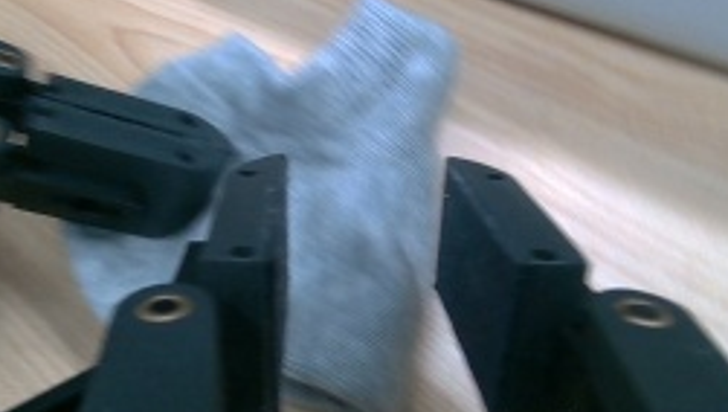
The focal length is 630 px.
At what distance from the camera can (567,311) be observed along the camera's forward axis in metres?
0.073

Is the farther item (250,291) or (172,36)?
(172,36)

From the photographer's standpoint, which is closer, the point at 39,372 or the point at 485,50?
the point at 39,372

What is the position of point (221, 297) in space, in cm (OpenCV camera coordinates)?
(-1.6, 1.0, 7.0)

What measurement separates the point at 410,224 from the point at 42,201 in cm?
7.0

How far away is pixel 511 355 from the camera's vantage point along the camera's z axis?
0.075m

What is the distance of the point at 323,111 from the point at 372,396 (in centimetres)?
5.0

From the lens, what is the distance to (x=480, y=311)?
0.267 feet

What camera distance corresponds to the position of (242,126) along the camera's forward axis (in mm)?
130

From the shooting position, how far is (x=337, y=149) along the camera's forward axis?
4.51 inches

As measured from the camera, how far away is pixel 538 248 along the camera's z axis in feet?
0.244

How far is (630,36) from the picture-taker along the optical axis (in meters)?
0.171

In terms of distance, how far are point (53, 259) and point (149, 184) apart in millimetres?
60

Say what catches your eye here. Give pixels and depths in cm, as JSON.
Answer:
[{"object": "grey sock", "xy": [352, 190], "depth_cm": 11.0}]

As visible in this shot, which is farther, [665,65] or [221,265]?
[665,65]

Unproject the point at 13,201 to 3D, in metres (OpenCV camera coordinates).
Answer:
(-0.065, -0.001, 0.112)

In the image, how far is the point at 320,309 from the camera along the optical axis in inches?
4.03
